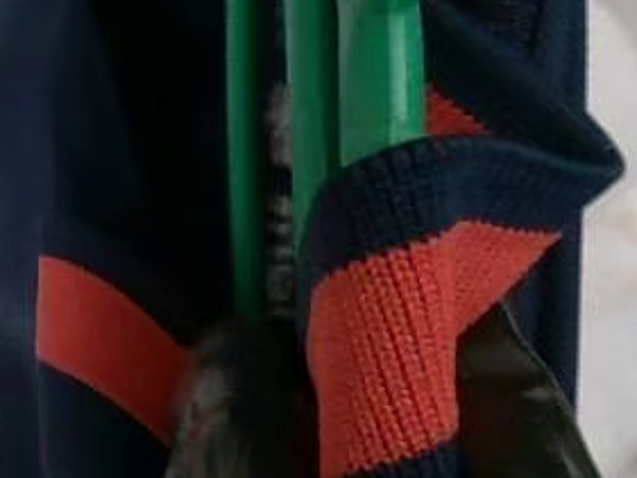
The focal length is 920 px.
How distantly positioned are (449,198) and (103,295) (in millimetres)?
51

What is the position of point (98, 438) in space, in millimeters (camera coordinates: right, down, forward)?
(-24, 22, 98)

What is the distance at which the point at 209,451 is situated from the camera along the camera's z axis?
0.062m

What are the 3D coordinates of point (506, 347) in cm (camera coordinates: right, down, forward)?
(1.4, 0.8, 7.0)

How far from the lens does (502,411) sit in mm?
65

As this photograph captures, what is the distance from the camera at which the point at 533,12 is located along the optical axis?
0.085 metres

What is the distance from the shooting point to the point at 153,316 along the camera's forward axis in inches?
3.86

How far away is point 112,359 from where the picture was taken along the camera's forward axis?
9.8cm

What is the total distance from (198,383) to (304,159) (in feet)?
0.064

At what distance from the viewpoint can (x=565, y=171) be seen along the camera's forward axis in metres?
0.070

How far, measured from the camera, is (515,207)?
0.222ft

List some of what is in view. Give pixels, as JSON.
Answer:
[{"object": "green hanger", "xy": [332, 1]}]

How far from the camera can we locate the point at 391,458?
59 millimetres
